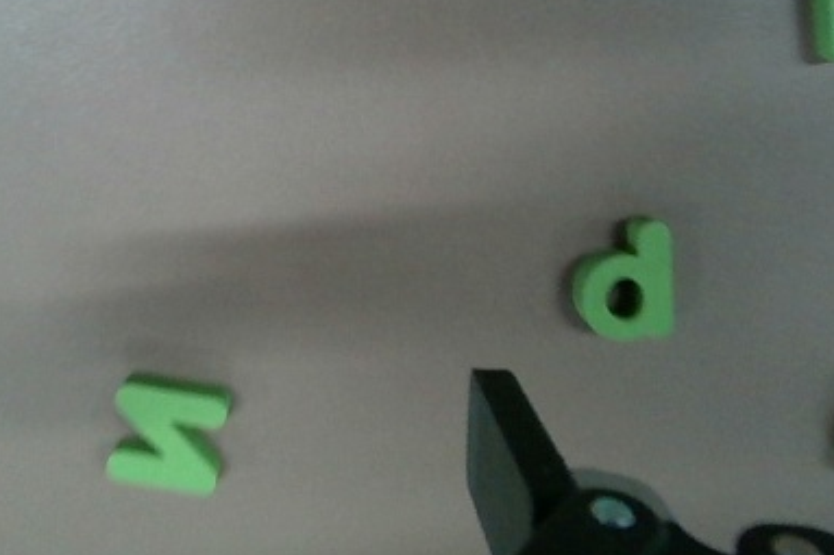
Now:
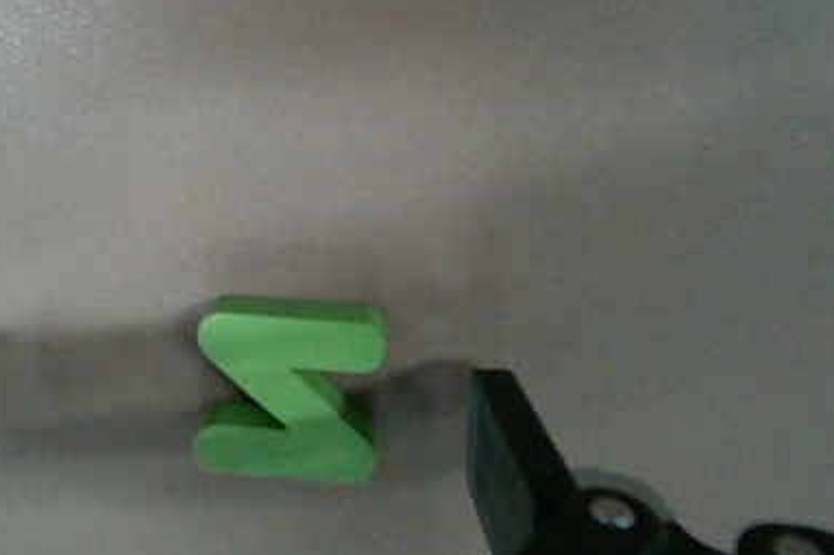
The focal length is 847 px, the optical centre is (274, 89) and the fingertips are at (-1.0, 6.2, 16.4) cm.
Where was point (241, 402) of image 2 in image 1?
[136, 440]
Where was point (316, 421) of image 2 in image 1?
[182, 457]
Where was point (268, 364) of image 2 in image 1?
[157, 419]
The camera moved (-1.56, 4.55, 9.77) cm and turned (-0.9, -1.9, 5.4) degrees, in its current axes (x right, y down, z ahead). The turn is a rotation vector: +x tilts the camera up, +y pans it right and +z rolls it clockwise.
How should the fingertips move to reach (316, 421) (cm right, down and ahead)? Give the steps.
Match in image 1: (182, 457)
Lens distortion: small
Without the rotation = (182, 457) rotated by (0.9, 1.9, -5.4) degrees = (245, 446)
Disparity in x = 245 - 316 = -71 px
Pixels from centre = 245 - 274 = -29 px
Depth = (focal length × move right - pixels from centre × move ahead) / disparity = (847 × (-1.56) - (-29) × 9.77) / (-71) = (-1321.32 - (-283.33)) / (-71) = -1037.99 / (-71) = 14.6 cm
Right of the camera = (x - centre x) × depth / focal length = (316 - 274) × 14.6 / 847 = 0.7 cm
Down from the camera = (y - centre y) × depth / focal length = (421 - 89) × 14.6 / 847 = 5.7 cm
From the fingertips = (right, down, depth) - fingertips = (0.7, 5.7, 14.6) - (-1.0, 6.2, 16.4) = (1.7, -0.5, -1.8) cm
Between the fingers? yes
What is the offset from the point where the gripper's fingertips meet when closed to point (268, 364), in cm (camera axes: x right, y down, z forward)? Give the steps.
Match in image 1: (157, 419)
Lens distortion: small
Without the rotation = (157, 419) rotated by (0.9, 1.9, -5.4) degrees = (217, 411)
Disparity in x = 217 - 268 = -51 px
Pixels from centre = 217 - 274 = -57 px
Depth = (focal length × move right - pixels from centre × move ahead) / disparity = (847 × (-1.56) - (-57) × 9.77) / (-51) = (-1321.32 - (-556.89)) / (-51) = -764.43 / (-51) = 15.0 cm
Right of the camera = (x - centre x) × depth / focal length = (268 - 274) × 15.0 / 847 = -0.1 cm
Down from the camera = (y - centre y) × depth / focal length = (364 - 89) × 15.0 / 847 = 4.9 cm
From the fingertips = (right, down, depth) - fingertips = (-0.1, 4.9, 15.0) - (-1.0, 6.2, 16.4) = (0.9, -1.3, -1.4) cm
Between the fingers? maybe
